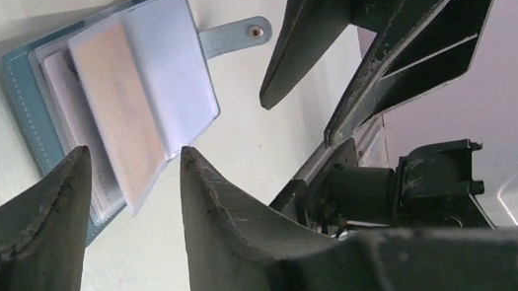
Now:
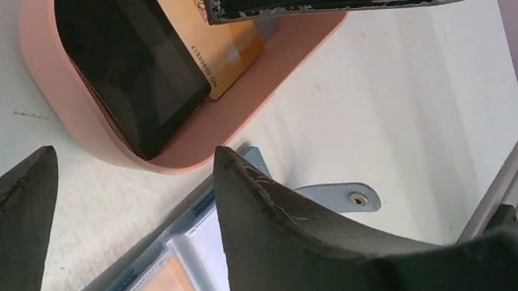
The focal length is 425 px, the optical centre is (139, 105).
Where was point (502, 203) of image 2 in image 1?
[347, 136]
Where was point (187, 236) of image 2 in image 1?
[127, 13]
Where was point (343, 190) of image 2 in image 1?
[244, 25]
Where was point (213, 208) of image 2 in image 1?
[149, 1]
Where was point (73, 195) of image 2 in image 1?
out of view
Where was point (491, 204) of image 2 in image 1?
[340, 133]
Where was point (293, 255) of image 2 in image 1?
on the gripper
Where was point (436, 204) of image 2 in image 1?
[304, 112]
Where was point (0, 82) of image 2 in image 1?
out of view
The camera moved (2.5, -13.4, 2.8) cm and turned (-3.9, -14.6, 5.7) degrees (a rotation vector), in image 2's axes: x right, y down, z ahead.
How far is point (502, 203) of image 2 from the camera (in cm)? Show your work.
Match in image 1: (347, 136)
Lens distortion: small
Without the rotation = (347, 136) rotated by (3.9, 14.6, -5.7) degrees = (505, 79)
Parallax in y = 79 − 203 = -124 px
Pixels from centre = 79 − 105 = -26 px
Depth = (focal length × move down − pixels from centre × move ahead) ÷ parallax = (425 × (-13.4) − (-26) × 2.8) ÷ (-124) = (-5695 − (-72.8)) ÷ (-124) = -5622.2 ÷ (-124) = 45.3 cm
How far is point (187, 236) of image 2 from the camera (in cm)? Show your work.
Match in image 1: (127, 13)
Lens distortion: small
Without the rotation = (127, 13) rotated by (3.9, 14.6, -5.7) degrees = (226, -24)
Parallax in y = -24 − 236 = -260 px
Pixels from centre = -24 − 105 = -129 px
Depth = (focal length × move down − pixels from centre × move ahead) ÷ parallax = (425 × (-13.4) − (-129) × 2.8) ÷ (-260) = (-5695 − (-361.2)) ÷ (-260) = -5333.8 ÷ (-260) = 20.5 cm
